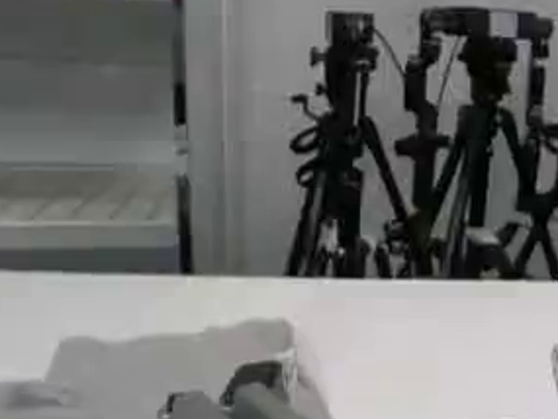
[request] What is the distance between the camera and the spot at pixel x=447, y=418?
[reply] 0.414 metres
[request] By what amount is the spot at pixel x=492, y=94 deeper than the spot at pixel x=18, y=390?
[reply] 0.668 metres
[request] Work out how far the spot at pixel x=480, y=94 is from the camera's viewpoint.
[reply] 1.153 metres
